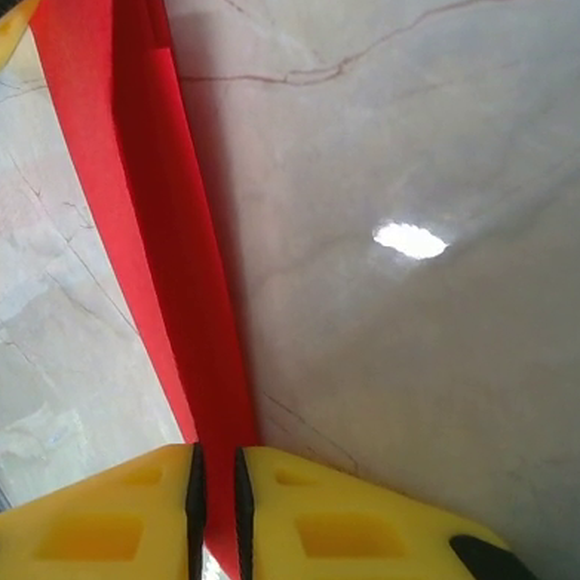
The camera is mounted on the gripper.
1. depth from camera for the red sheet at x=101, y=24
Give it in mm. Roughly is fine.
Around 86 millimeters.
2. Where does the red sheet at x=101, y=24 sit laterally compared with the fingertips in mm? Roughly is fine.
18 millimeters left.
3. Vertical misalignment, gripper frame, to the red sheet at x=101, y=24: how much and which way in mm? Roughly is fine.
65 millimeters up.
